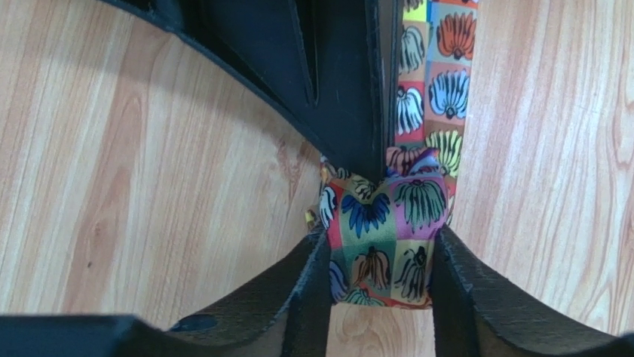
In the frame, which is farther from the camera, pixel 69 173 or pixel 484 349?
pixel 69 173

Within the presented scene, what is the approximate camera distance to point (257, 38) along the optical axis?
15.0 centimetres

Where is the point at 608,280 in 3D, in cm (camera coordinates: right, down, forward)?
(11.4, 4.0, 17.7)

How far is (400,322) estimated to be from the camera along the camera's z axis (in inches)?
7.18

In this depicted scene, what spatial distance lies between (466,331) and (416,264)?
66 millimetres

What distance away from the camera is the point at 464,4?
0.524ft

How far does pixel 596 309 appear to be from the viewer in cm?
17.7

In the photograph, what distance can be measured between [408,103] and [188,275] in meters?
0.102

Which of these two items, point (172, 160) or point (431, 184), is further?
point (172, 160)

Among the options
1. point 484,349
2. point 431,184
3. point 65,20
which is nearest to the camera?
point 484,349

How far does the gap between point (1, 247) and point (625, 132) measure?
24.1cm

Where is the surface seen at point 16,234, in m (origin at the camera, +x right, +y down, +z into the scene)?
(-0.108, 0.020, 0.195)

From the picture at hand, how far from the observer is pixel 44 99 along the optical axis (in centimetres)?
19.7

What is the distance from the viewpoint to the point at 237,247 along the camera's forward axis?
0.619 ft

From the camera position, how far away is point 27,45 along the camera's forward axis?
0.199 meters

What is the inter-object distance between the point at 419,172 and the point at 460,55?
4.3 centimetres

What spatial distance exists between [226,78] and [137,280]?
0.082 metres

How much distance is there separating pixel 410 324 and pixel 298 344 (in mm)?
104

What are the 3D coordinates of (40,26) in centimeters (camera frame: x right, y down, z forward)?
(-10.3, -5.7, 19.9)

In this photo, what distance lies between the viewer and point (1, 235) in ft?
0.640

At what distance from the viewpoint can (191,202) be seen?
19.1 cm

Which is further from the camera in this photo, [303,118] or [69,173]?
[69,173]

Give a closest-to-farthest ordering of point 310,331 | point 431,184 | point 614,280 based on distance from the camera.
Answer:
point 310,331 → point 431,184 → point 614,280
